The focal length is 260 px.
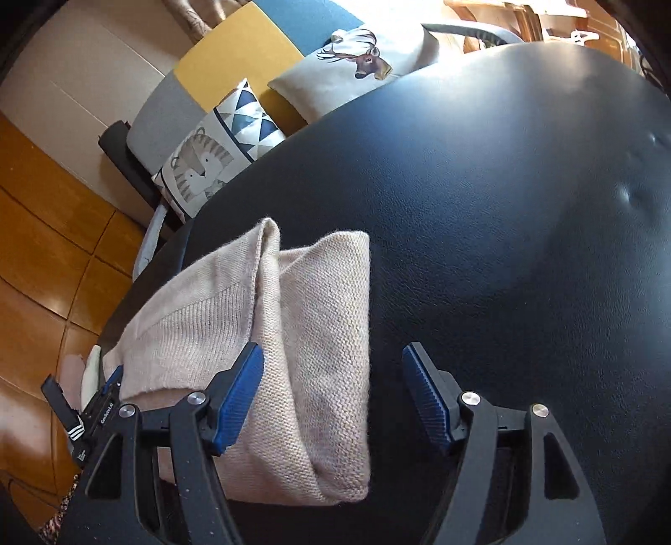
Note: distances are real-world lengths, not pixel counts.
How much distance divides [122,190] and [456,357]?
164.9 cm

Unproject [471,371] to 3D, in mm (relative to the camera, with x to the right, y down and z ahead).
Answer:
(68, 44, 106)

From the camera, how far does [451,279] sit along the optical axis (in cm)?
13.3

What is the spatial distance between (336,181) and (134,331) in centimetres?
30.0

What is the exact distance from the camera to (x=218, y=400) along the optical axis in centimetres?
7.6

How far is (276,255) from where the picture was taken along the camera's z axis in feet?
0.633

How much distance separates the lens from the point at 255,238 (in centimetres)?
19.9

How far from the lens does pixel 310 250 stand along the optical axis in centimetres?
16.9

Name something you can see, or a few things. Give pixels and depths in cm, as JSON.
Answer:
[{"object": "black leather-like cushion", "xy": [503, 188], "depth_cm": 13.4}]

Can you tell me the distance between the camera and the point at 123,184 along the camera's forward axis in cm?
102.4

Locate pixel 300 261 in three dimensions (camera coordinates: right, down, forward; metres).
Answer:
(-0.020, -0.012, 0.171)

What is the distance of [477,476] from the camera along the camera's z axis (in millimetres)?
41

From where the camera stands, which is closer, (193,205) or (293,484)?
(293,484)

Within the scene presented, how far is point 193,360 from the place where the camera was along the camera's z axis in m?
0.175

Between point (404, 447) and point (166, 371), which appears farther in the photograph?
point (166, 371)

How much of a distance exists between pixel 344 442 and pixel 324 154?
10.59 inches

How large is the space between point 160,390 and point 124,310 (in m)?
0.516

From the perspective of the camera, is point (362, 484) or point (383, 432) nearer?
point (362, 484)
